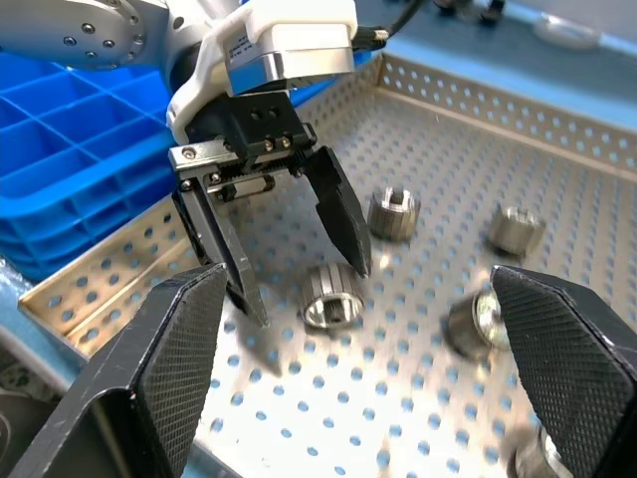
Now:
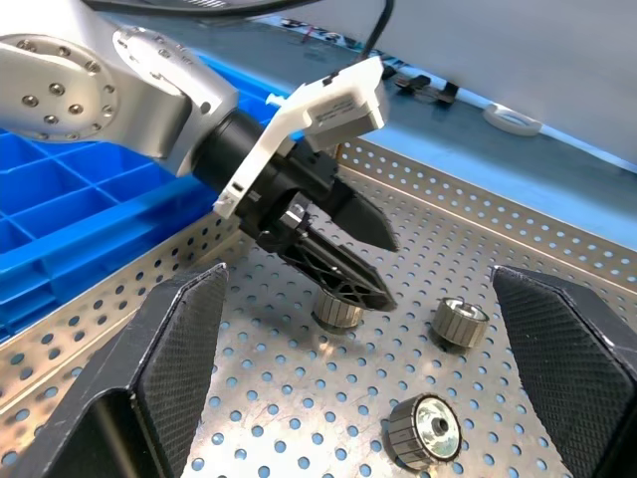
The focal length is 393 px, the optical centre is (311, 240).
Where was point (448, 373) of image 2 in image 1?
hidden
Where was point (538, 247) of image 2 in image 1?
[598, 159]
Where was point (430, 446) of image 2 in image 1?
[490, 336]
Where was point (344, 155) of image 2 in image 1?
[386, 79]
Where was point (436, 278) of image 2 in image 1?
[488, 192]
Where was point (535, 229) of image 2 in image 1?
[594, 141]
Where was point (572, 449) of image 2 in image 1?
on the gripper
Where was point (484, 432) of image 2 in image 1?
hidden
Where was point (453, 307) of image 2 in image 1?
[508, 215]
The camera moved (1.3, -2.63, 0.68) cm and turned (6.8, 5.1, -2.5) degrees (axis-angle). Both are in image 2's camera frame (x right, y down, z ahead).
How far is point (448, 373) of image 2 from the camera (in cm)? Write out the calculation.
Same point in image 1: hidden, so can't triangulate
Depth by eye ≈ 25.9 cm
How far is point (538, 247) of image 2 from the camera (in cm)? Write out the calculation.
Same point in image 1: (598, 159)
Lens distortion: too large to triangulate
Depth by eye ≈ 39.0 cm
